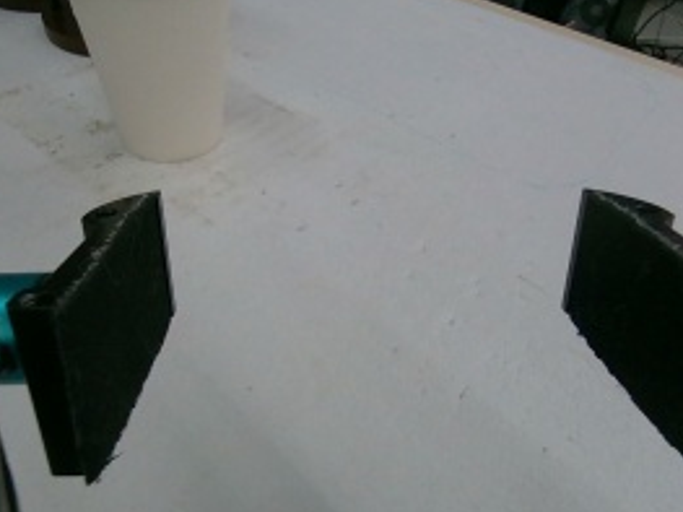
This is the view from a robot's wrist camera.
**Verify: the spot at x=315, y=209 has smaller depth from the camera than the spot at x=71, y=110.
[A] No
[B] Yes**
[B] Yes

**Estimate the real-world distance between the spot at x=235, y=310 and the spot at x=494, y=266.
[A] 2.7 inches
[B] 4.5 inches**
[B] 4.5 inches

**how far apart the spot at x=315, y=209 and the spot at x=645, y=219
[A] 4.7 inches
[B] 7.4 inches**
[B] 7.4 inches

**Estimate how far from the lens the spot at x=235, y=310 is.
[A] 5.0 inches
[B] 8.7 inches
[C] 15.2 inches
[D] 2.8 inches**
[B] 8.7 inches

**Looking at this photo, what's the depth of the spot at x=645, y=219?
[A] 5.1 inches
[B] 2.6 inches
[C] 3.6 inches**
[C] 3.6 inches

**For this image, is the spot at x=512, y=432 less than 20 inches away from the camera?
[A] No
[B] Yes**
[B] Yes

